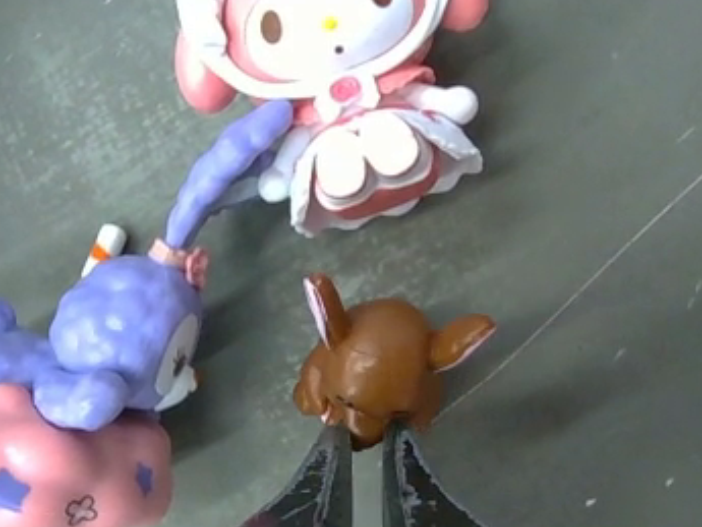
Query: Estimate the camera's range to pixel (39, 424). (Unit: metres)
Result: 0.135
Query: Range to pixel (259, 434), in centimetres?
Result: 17.6
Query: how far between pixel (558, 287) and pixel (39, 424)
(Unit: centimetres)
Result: 10.3
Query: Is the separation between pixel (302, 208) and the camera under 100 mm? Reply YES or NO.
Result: NO
